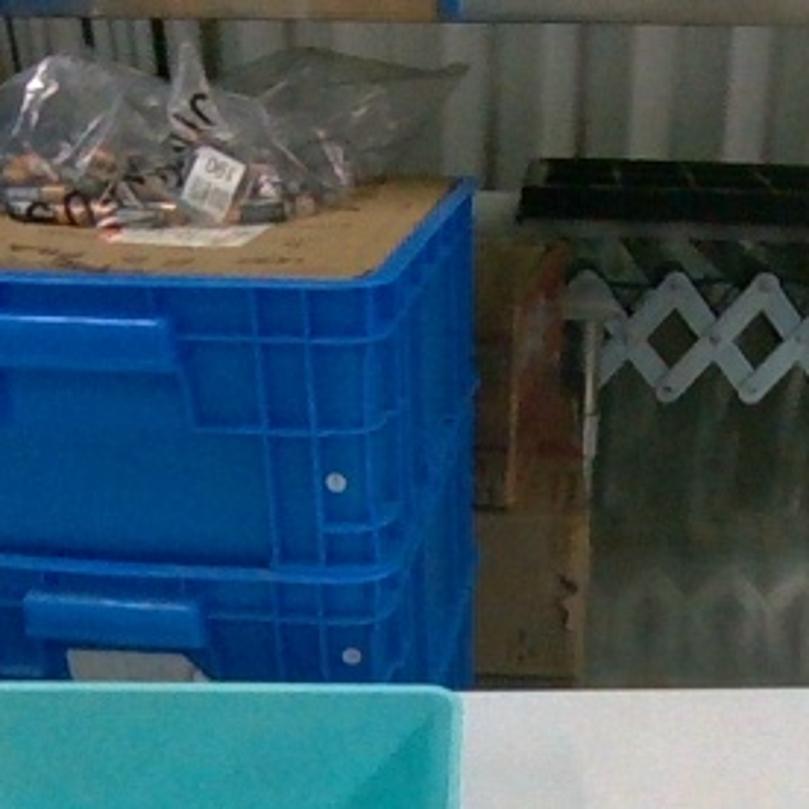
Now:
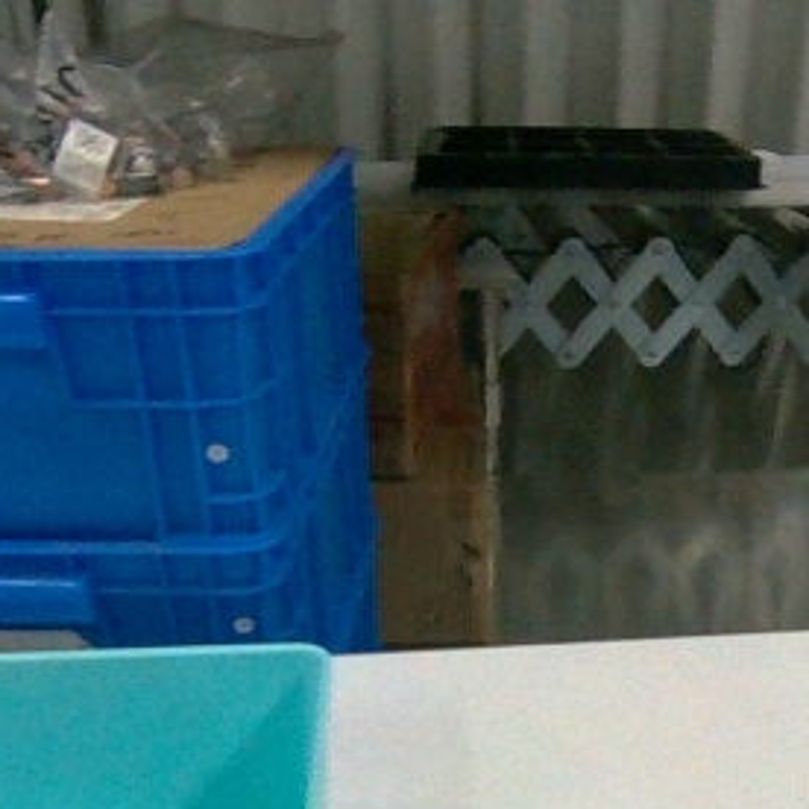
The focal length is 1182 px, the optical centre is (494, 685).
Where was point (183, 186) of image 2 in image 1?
[306, 213]
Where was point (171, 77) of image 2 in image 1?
[299, 106]
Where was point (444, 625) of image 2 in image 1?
[537, 660]
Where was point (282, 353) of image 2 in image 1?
[404, 383]
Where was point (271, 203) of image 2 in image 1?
[396, 234]
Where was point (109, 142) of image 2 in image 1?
[237, 169]
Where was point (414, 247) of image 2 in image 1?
[526, 279]
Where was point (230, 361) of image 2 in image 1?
[354, 391]
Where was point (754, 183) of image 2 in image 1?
out of view
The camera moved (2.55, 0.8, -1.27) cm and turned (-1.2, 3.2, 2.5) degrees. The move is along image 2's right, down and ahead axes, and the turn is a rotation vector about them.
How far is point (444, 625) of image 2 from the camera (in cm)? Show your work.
In image 1: (537, 660)
Lens distortion: small
Without the rotation = (537, 660) rotated by (1.2, -3.2, -2.5) degrees = (469, 635)
Disparity in x = 469 - 444 = 25 px
Pixels from centre = 469 - 494 = -25 px
Depth = (focal length * move right - pixels from centre * move ahead) / disparity = (1182 * 2.55 - (-25) * (-1.27)) / 25 = (3014.1 - 31.75) / 25 = 2982.35 / 25 = 119.3 cm
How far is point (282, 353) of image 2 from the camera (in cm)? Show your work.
In image 1: (404, 383)
Lens distortion: small
Without the rotation = (404, 383) rotated by (1.2, -3.2, -2.5) degrees = (323, 360)
Disparity in x = 323 - 282 = 41 px
Pixels from centre = 323 - 494 = -171 px
Depth = (focal length * move right - pixels from centre * move ahead) / disparity = (1182 * 2.55 - (-171) * (-1.27)) / 41 = (3014.1 - 217.17) / 41 = 2796.93 / 41 = 68.2 cm
